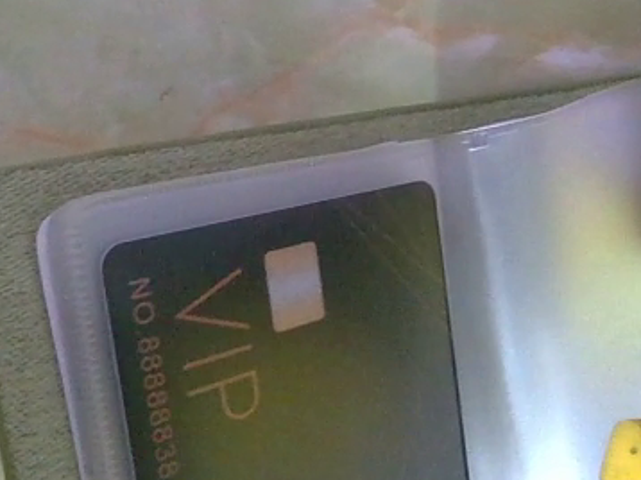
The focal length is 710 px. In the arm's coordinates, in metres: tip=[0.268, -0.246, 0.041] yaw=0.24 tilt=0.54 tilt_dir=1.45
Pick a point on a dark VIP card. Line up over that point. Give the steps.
Dark VIP card: pixel (298, 441)
Spot straight below the gripper: (240, 393)
Gap right in the image ≈ 0.009 m
Gap up in the image ≈ -0.008 m
Image right, in the arm's axes = (cos(yaw), sin(yaw)) = (cos(0.24), sin(0.24)) = (0.971, 0.238)
Image up, in the arm's axes = (-sin(yaw), cos(yaw)) = (-0.238, 0.971)
Move = gap right · image right + gap up · image up = 0.009 · (0.971, 0.238) + (-0.008) · (-0.238, 0.971) = (0.011, -0.006) m
Target = tip + move = (0.268, -0.246) + (0.011, -0.006) = (0.279, -0.252) m
Distance to move = √(0.011² + (-0.006)²) = 0.013 m
Already lined up (within 0.02 m)? 0.013 < 0.02, so yes
